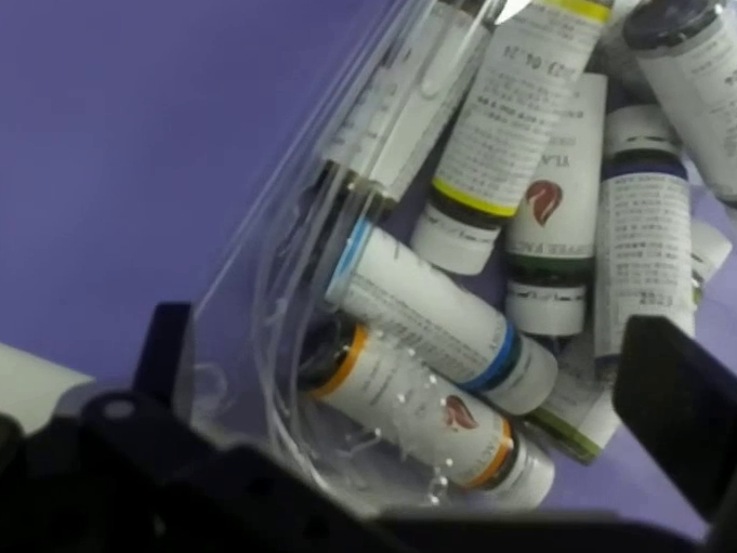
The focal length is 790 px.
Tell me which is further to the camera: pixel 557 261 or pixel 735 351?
pixel 735 351

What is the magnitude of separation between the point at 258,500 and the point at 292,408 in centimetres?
13.2

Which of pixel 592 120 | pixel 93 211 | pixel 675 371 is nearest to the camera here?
pixel 675 371

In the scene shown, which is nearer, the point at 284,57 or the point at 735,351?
the point at 284,57

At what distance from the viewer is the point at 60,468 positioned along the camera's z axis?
0.350 ft

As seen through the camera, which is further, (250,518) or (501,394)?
(501,394)

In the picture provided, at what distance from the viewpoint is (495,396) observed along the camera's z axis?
0.23 meters

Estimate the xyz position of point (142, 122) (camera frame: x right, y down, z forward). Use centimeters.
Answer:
(-6.0, -4.1, 20.5)

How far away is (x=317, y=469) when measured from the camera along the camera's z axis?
8.84 inches

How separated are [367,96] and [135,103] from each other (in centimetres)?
6.2

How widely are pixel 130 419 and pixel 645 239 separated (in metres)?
0.16

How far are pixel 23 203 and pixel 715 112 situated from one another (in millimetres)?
179

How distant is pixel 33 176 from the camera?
197mm

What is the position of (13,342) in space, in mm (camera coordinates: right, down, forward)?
(-94, 18, 201)

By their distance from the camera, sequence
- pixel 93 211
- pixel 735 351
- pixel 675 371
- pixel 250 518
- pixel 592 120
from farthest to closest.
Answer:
pixel 735 351 > pixel 592 120 > pixel 93 211 > pixel 675 371 > pixel 250 518

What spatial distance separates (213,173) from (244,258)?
25mm

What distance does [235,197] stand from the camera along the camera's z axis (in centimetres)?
21.6

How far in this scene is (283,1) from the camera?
21.4 cm

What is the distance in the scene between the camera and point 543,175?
22.2cm

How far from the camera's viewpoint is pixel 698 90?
0.21 meters

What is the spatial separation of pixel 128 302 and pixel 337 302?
2.24 inches

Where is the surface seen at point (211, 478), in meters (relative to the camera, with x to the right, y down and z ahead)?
(-0.018, 0.024, 0.092)

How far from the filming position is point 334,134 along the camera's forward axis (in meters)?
0.21
